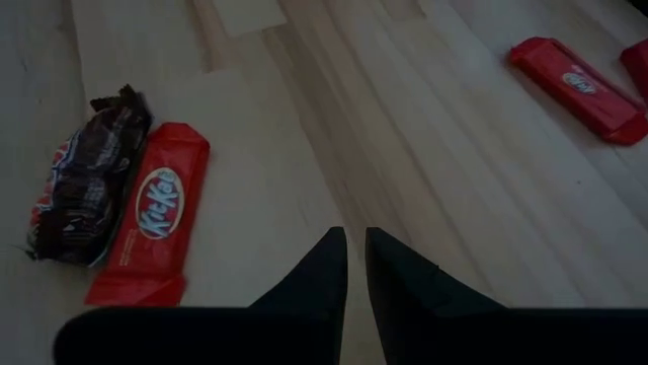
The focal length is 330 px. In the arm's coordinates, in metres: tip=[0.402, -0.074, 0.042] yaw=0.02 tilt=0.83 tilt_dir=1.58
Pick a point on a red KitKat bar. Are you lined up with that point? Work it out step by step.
Red KitKat bar: at (150, 215)
Going straight down, the gripper lands at: (349, 273)
Error right in the image ≈ -0.094 m
Error up in the image ≈ 0.024 m
Image right, in the arm's axes = (cos(yaw), sin(yaw)) = (cos(0.02), sin(0.02)) = (1.000, 0.020)
Image up, in the arm's axes = (-sin(yaw), cos(yaw)) = (-0.020, 1.000)
Move = error right × image right + error up × image up = -0.094 × (1.000, 0.020) + 0.024 × (-0.020, 1.000) = (-0.094, 0.022) m
New position = tip + move = (0.402, -0.074) + (-0.094, 0.022) = (0.308, -0.052) m
Distance to move = √((-0.094)² + 0.022²) = 0.097 m
Lined up (within 0.02 m)? 0.097 ≥ 0.02, so no
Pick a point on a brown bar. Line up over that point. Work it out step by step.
Brown bar: at (82, 188)
Going straight down, the gripper lands at: (349, 273)
Error right in the image ≈ -0.121 m
Error up in the image ≈ 0.032 m
Image right, in the arm's axes = (cos(yaw), sin(yaw)) = (cos(0.02), sin(0.02)) = (1.000, 0.020)
Image up, in the arm's axes = (-sin(yaw), cos(yaw)) = (-0.020, 1.000)
Move = error right × image right + error up × image up = -0.121 × (1.000, 0.020) + 0.032 × (-0.020, 1.000) = (-0.122, 0.030) m
New position = tip + move = (0.402, -0.074) + (-0.122, 0.030) = (0.280, -0.044) m
Distance to move = √((-0.122)² + 0.030²) = 0.126 m
Already lined up (within 0.02 m)? 0.126 ≥ 0.02, so no
